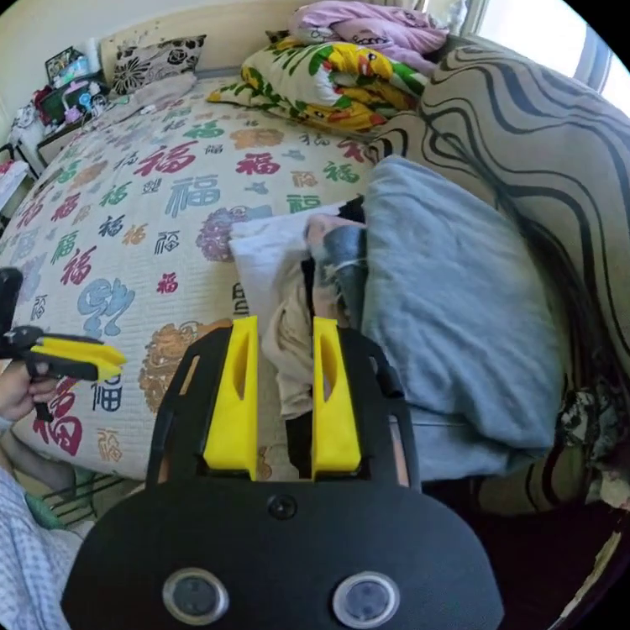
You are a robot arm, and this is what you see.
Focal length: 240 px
Input: how far is pixel x=445, y=168 from pixel x=160, y=202 in real life
Output: Estimated: 69.4 cm.
Input: how far is pixel x=208, y=172 from pixel x=482, y=216 in real life
Output: Estimated: 66.0 cm.
Input: how far is pixel x=399, y=193 from pixel x=438, y=349 in real life
Output: Estimated: 15.2 cm.
Input: Need depth of pixel x=445, y=168 from the camera.
Output: Pixel x=445, y=168 sits about 43.5 cm away.
Input: Work out how far pixel x=482, y=216 is from the camera's viewpoint.
Output: It's about 23.7 cm away.
